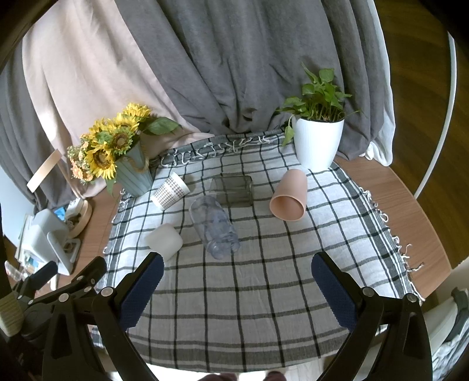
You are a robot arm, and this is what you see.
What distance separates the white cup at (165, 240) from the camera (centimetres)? 33.2 cm
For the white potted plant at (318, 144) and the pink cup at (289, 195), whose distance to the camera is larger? The white potted plant
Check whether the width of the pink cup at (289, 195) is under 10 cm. Yes
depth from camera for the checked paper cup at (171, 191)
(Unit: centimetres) 44.0 cm
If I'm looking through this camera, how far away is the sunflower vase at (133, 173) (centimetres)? 46.7 cm
